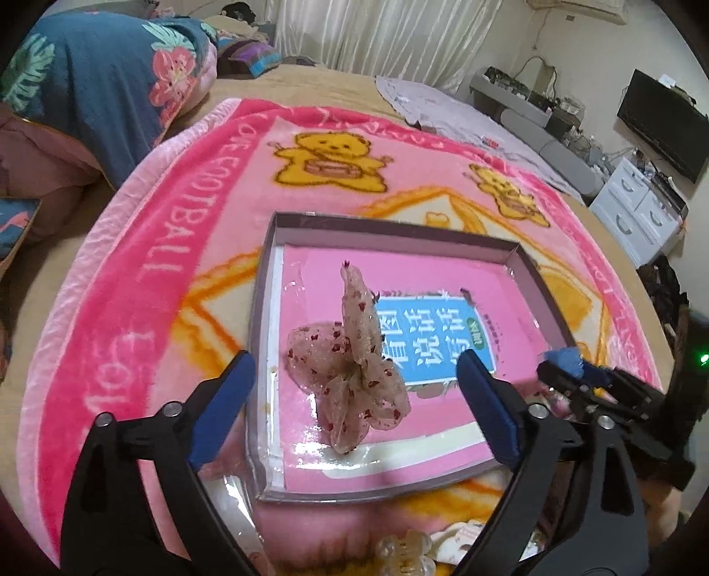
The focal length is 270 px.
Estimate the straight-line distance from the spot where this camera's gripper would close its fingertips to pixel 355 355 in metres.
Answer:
0.016

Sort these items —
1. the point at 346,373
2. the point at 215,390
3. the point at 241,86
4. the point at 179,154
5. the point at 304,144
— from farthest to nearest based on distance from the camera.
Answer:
the point at 241,86 → the point at 304,144 → the point at 179,154 → the point at 346,373 → the point at 215,390

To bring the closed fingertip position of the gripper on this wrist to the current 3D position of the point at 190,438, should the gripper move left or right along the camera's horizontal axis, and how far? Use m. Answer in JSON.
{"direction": "left", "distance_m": 0.046}

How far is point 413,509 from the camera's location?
13.4 centimetres

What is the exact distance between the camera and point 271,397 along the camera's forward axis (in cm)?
17.0

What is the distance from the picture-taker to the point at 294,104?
60.7 centimetres

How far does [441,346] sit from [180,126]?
2.132 ft

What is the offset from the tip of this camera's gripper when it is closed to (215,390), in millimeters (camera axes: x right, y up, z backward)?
(-47, -2, 52)

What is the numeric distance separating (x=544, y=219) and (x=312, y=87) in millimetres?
852

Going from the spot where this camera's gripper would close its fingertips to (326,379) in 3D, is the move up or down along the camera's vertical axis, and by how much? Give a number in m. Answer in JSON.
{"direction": "down", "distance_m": 0.028}

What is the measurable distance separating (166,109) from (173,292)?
289mm

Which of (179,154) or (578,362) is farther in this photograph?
(179,154)

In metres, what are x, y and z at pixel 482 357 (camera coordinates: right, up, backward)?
(0.119, -0.069, -0.226)

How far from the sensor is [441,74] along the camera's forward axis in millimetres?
2028

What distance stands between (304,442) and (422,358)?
11.4 cm

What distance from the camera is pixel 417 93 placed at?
1081 millimetres

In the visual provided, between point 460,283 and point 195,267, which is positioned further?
point 460,283

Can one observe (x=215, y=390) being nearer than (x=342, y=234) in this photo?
Yes

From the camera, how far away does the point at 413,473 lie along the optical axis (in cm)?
15.2

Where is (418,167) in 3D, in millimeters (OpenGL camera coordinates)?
(118, 208, -456)

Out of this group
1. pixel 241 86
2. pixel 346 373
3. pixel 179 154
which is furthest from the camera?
pixel 241 86

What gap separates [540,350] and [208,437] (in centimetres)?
31.2

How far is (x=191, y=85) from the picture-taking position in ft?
0.952

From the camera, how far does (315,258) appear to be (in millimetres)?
262

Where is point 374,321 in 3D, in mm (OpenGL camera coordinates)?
(11, -21, -147)

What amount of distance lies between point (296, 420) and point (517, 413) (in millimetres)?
142

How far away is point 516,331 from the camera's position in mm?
257
